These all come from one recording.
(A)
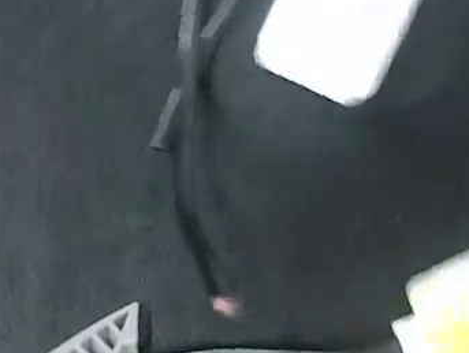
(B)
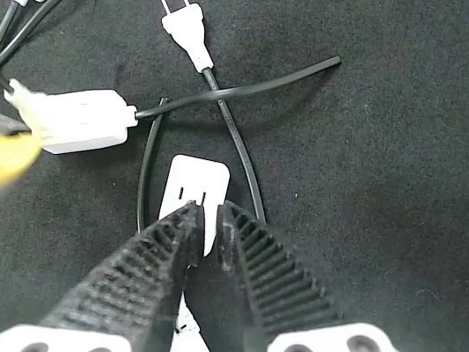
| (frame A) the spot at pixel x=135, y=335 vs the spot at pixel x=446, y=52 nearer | spot at pixel x=135, y=335 |
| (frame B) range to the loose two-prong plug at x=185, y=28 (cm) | 23.0 |
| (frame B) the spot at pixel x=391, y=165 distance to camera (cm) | 20.5 |
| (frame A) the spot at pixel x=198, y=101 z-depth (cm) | 17.6 |
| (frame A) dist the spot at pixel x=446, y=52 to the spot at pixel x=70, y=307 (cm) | 12.6 |
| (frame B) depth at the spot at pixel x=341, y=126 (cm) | 21.2 |
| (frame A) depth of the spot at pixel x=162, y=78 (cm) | 17.6 |
